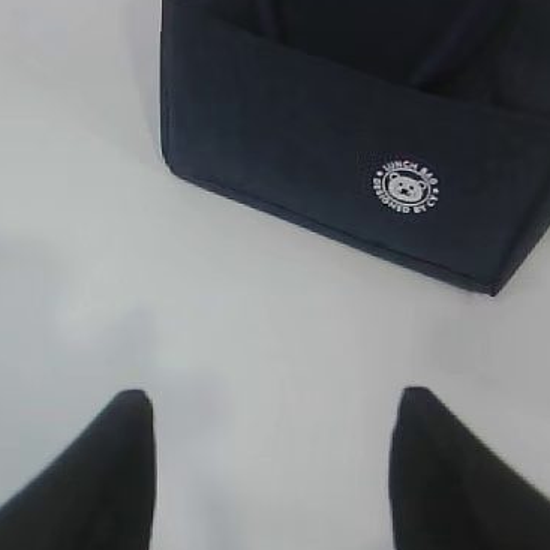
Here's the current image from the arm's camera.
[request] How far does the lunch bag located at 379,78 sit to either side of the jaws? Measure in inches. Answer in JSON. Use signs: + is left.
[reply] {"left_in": -2.0}
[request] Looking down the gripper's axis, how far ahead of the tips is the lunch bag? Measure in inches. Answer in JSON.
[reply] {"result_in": 9.8}
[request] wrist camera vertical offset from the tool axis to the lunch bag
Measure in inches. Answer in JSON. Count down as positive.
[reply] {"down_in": -0.9}
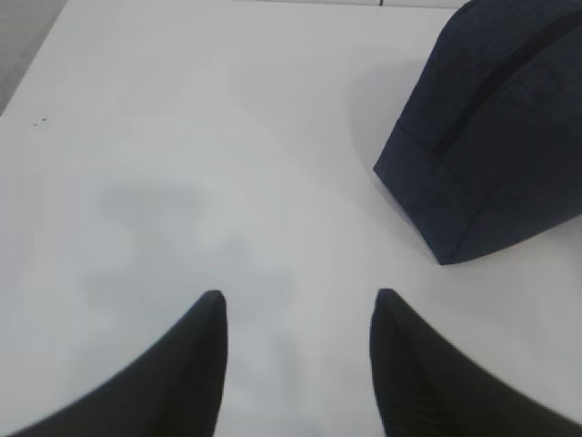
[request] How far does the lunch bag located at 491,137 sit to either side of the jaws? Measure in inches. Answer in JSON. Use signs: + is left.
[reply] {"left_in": -4.9}
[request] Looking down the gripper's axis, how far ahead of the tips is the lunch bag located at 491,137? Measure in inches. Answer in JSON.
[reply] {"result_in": 7.3}
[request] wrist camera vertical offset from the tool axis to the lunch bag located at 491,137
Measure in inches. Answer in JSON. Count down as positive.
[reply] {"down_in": -0.3}
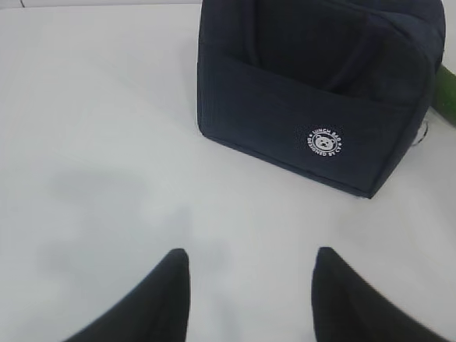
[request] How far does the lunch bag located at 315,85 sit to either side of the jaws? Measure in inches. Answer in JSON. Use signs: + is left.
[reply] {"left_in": -2.4}
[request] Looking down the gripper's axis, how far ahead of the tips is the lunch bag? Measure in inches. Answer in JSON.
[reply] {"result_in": 9.8}
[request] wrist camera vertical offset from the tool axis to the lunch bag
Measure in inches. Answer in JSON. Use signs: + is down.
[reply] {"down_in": -0.9}
